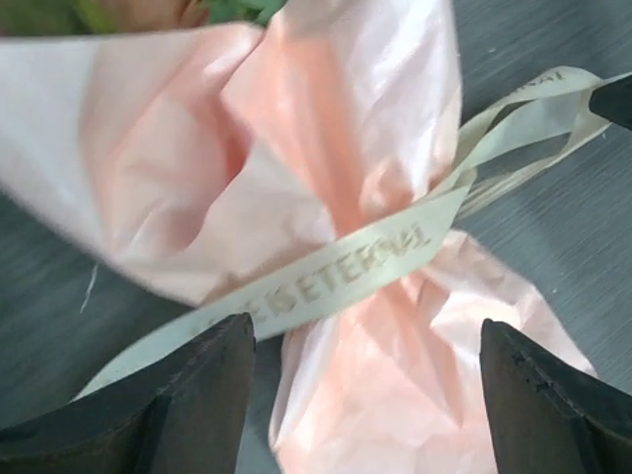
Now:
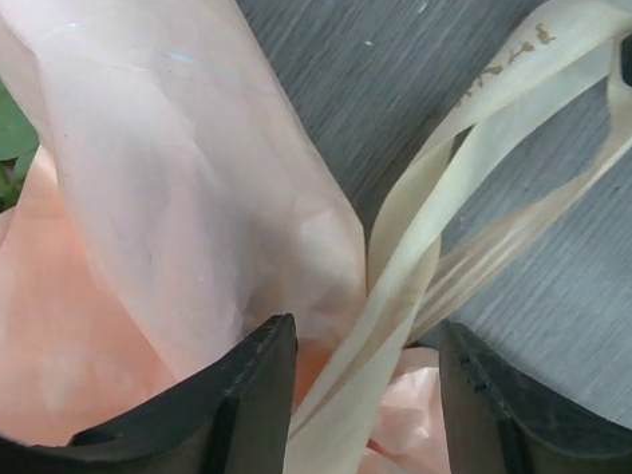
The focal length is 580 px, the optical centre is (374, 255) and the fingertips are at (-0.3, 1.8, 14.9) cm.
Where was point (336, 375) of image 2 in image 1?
[437, 193]
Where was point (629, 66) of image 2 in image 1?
[594, 101]
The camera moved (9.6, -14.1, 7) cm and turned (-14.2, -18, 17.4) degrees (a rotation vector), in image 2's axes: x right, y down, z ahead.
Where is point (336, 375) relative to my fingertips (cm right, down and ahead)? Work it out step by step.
Match in image 1: (437, 193)
Lens distortion: small
Without the rotation = (437, 193) rotated by (14.2, 18, -17.4) degrees = (594, -20)
Disparity in y = -20 - 375 = -395 px
Pixels from centre = -20 - 255 = -275 px
Depth = (focal length · move down - pixels from centre · move ahead) / disparity = (580 · (-14.1) - (-275) · 7) / (-395) = (-8178 - (-1925)) / (-395) = -6253 / (-395) = 15.8 cm
Right of the camera = (x - centre x) · depth / focal length = (336 - 374) · 15.8 / 580 = -1.0 cm
Down from the camera = (y - centre y) · depth / focal length = (375 - 255) · 15.8 / 580 = 3.3 cm
From the fingertips = (right, down, depth) - fingertips = (-1.0, 3.3, 15.8) - (-0.3, 1.8, 14.9) = (-0.7, 1.5, 0.9) cm
Would the fingertips close on that exact spot? maybe
